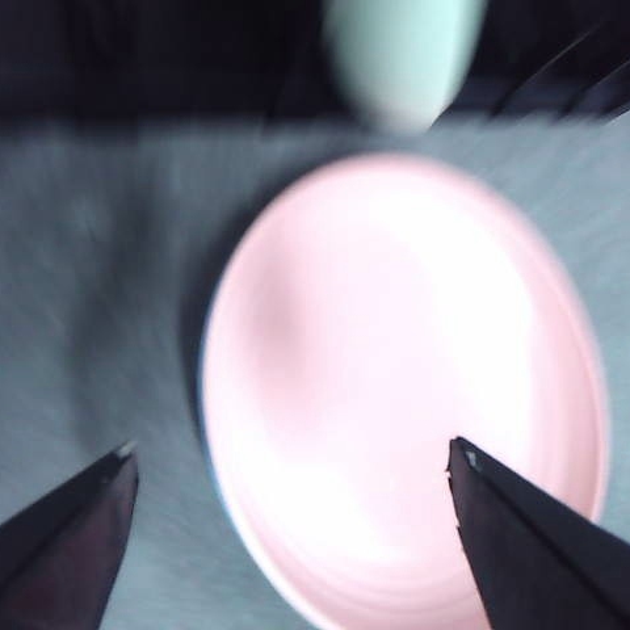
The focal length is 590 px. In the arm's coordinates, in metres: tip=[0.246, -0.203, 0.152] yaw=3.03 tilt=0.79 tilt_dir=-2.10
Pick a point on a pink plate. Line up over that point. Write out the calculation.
Pink plate: at (403, 381)
Spot straight below the gripper: (173, 494)
Error right in the picture: about 0.102 m
Error up in the picture: about 0.052 m
Picture right, in the arm's axes = (cos(yaw), sin(yaw)) = (cos(3.03), sin(3.03)) = (-0.994, 0.111)
Picture up, in the arm's axes = (-sin(yaw), cos(yaw)) = (-0.111, -0.994)
Move = error right * picture right + error up * picture up = 0.102 * (-0.994, 0.111) + 0.052 * (-0.111, -0.994) = (-0.107, -0.040) m
Goal = tip + move = (0.246, -0.203) + (-0.107, -0.040) = (0.139, -0.243) m
Length of the move = sqrt((-0.107)^2 + (-0.040)^2) = 0.114 m
Lined up already (within 0.02 m)? 0.114 >= 0.02, so no
